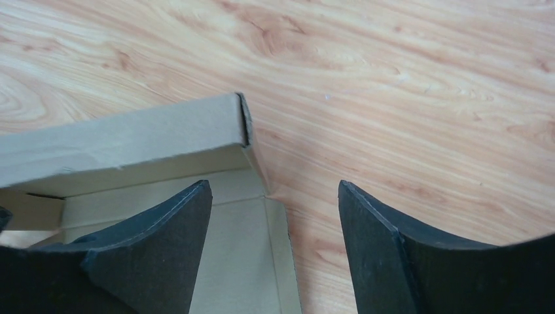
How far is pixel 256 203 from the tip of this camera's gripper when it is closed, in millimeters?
115

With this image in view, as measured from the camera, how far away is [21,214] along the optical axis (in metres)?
0.220

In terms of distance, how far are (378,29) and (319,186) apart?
0.609ft

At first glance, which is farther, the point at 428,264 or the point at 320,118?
the point at 320,118

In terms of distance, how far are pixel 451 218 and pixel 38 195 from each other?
363mm

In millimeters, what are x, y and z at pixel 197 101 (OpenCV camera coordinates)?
(-39, -27, 141)

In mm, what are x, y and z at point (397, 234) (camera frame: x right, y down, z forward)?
(34, 22, 78)

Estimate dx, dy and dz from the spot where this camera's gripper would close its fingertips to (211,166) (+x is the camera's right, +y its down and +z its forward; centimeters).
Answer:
(-4.9, -0.8, 9.5)

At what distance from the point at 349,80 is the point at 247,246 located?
0.192 m

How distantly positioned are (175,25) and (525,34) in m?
0.379

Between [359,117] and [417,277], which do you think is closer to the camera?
[417,277]

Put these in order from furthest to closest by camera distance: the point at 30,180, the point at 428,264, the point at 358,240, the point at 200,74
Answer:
the point at 200,74 > the point at 30,180 > the point at 358,240 > the point at 428,264

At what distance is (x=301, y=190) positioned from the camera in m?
0.262

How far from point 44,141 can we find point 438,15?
1.213ft

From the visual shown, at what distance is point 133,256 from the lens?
7.0 centimetres

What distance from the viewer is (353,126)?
0.276 meters

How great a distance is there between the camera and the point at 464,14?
30.4cm

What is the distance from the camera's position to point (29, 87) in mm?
301

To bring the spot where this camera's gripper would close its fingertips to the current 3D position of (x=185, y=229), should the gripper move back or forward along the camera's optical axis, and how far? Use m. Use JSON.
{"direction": "back", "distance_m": 0.041}

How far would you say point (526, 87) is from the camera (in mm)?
280

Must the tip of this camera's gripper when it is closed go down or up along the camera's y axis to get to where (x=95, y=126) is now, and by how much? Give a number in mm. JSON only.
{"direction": "up", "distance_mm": 33}

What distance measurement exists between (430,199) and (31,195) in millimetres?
344

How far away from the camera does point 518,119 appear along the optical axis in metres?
0.272

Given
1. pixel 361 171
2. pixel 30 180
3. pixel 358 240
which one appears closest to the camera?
pixel 358 240

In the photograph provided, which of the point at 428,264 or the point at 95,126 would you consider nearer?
the point at 428,264

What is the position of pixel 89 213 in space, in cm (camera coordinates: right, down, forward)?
(-17.5, 5.5, 26.3)

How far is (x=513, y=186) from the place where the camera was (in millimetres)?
256
